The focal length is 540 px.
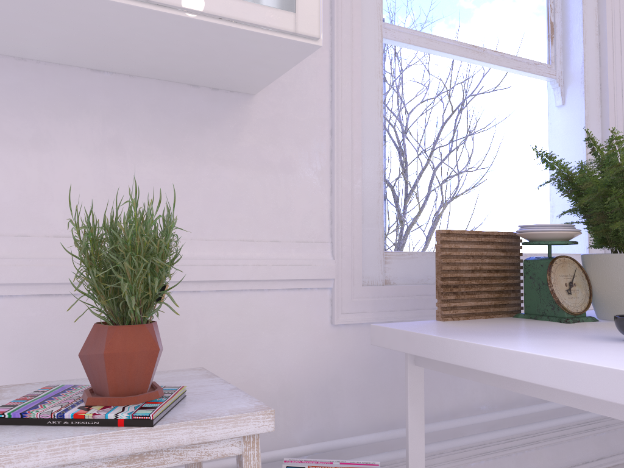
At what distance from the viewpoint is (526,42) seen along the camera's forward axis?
2.26 metres

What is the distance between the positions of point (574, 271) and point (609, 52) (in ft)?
4.39

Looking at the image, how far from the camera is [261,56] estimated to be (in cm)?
123

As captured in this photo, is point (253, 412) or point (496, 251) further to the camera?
point (496, 251)

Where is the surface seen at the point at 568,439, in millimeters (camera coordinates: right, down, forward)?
(959, 767, 2021)

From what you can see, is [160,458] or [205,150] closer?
[160,458]

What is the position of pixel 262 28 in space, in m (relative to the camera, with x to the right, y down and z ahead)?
(-0.10, -0.42, 1.10)

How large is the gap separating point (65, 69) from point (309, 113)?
65 centimetres

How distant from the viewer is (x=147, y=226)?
0.83m

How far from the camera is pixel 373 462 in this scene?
48.0 inches

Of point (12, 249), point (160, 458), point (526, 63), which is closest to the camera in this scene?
point (160, 458)

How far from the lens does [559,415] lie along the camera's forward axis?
2032 mm

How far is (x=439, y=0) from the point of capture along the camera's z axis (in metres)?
2.04

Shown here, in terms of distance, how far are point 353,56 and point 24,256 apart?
3.54 feet

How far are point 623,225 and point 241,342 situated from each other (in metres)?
0.99

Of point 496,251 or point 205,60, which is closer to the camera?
point 205,60

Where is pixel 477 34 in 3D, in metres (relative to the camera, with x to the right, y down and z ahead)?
(0.65, -0.79, 2.13)

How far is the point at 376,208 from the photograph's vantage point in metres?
1.73

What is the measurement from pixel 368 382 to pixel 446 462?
41 cm

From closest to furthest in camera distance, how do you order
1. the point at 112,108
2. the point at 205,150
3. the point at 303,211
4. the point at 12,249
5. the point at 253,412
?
the point at 253,412 < the point at 12,249 < the point at 112,108 < the point at 205,150 < the point at 303,211

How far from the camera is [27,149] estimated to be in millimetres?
1234

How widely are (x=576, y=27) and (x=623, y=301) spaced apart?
143 cm

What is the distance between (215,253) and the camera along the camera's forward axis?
1425 millimetres
